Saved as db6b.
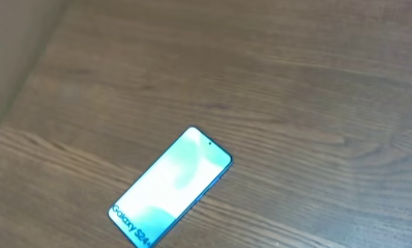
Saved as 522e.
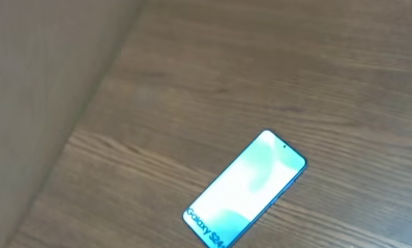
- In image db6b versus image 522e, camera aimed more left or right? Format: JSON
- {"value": "right"}
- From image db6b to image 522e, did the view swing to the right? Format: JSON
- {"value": "no"}
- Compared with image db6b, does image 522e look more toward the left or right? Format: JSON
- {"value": "left"}
